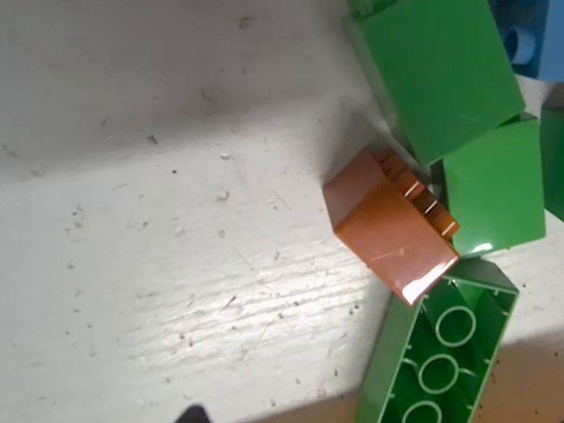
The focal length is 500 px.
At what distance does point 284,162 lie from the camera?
0.513ft

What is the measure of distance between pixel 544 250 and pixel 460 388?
5.4 centimetres

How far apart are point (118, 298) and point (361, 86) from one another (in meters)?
0.095

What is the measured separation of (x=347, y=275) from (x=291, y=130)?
0.163ft

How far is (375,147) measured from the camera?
15.5 centimetres

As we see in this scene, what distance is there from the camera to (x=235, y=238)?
0.165m

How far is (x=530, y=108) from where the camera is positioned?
15.1 centimetres

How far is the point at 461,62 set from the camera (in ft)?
0.381

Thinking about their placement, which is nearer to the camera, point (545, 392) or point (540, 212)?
point (540, 212)

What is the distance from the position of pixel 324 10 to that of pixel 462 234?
75mm

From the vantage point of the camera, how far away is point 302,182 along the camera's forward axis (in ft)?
0.521

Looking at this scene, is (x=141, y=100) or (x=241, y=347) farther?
(x=241, y=347)

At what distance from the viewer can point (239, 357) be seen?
0.179 m

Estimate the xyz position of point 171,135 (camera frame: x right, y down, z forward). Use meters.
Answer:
(-0.030, -0.021, 0.153)

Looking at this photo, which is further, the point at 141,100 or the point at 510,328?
the point at 510,328

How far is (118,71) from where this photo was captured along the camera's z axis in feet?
0.481

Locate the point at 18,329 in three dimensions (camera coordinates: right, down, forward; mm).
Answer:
(-74, 31, 173)
